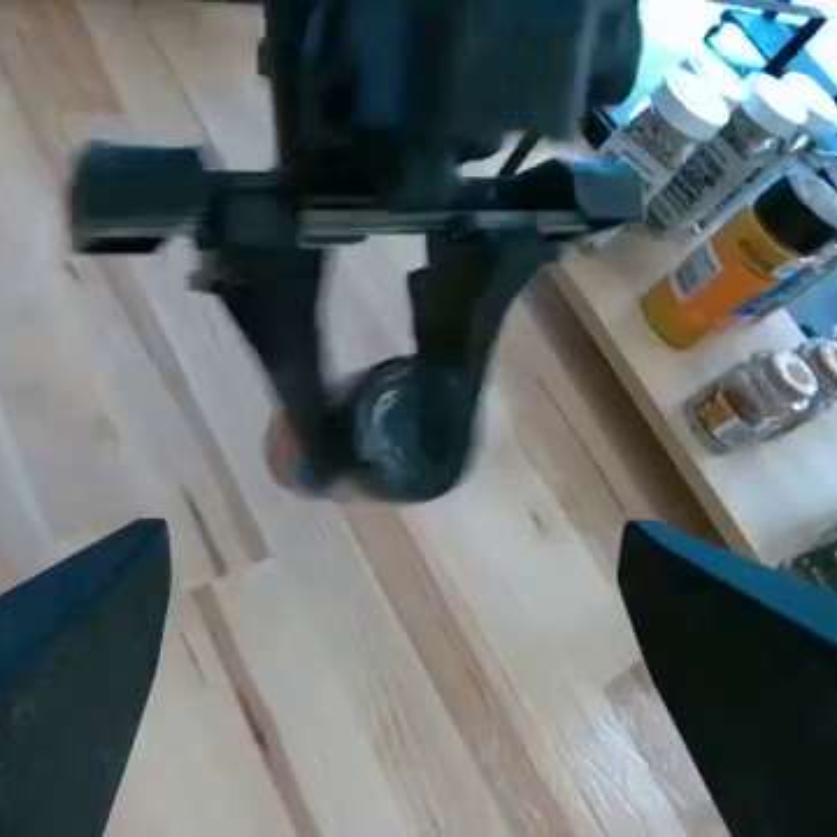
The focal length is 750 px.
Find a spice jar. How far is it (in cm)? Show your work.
Pixel: (761, 394)
Opposite edges: (731, 371), (772, 430)
Span in pixels = √((772 - 731)² + (430 - 371)²) = 72 px
True span ≈ 3.9 cm
Depth = focal length × true span / span in pixels = 750 × 3.9 / 72 = 40.6 cm
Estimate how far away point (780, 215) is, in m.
0.403
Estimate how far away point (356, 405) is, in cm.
22.9
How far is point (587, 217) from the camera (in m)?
0.243
